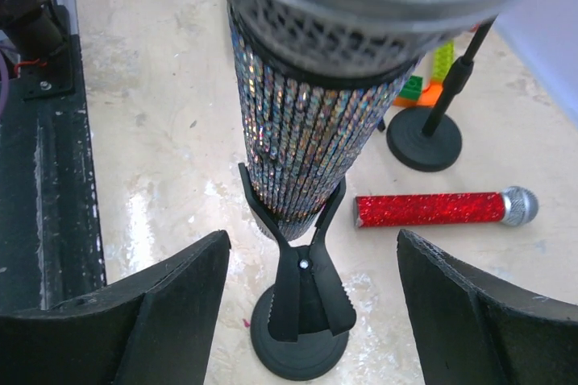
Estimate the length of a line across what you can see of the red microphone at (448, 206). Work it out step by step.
Physical size ~ 22.5 cm
Edges: (355, 207), (538, 206)
Size in pixels = sqrt((538 - 355)**2 + (207 - 206)**2) = 183 px
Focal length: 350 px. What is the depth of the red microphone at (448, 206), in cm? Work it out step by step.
Distance from the camera = focal length * physical size / size in pixels = 350 * 22.5 / 183 = 43.0 cm
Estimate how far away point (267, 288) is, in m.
0.410
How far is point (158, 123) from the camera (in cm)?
50.7
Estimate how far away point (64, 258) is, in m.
0.408
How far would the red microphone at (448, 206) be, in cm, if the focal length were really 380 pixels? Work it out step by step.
Distance from the camera = focal length * physical size / size in pixels = 380 * 22.5 / 183 = 46.7 cm
